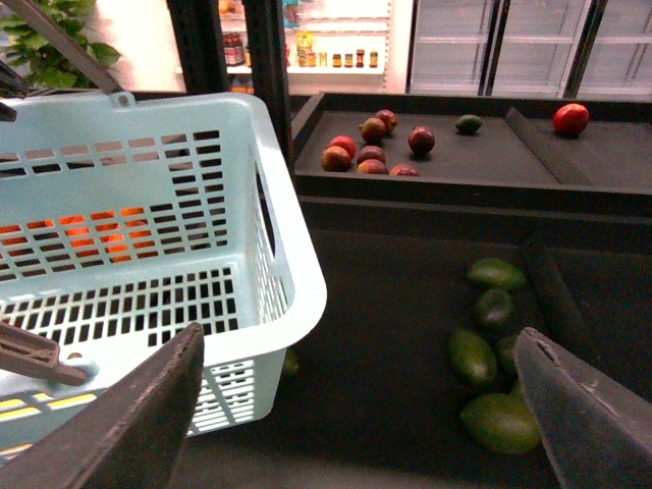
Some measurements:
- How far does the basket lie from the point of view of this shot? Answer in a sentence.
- The basket sits about 24.3 centimeters away.
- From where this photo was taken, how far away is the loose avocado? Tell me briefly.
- About 53.6 centimeters from the camera.
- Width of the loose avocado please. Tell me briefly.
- Somewhere near 8.3 centimeters.
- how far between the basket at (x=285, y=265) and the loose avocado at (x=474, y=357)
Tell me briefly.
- Close to 39.0 centimeters.
